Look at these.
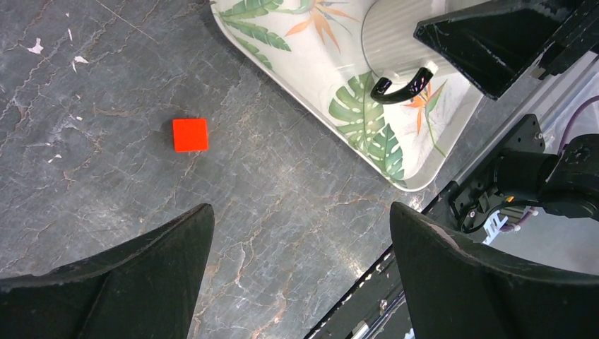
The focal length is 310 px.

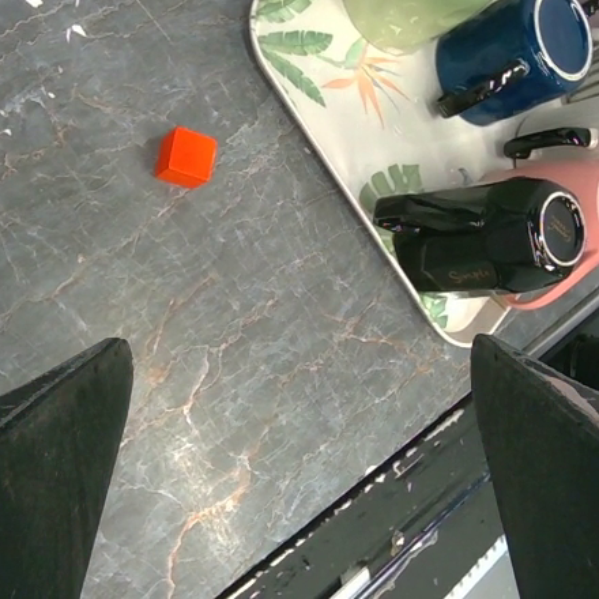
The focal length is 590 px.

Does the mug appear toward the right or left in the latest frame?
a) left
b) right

b)

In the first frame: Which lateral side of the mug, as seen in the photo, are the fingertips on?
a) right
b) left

b)

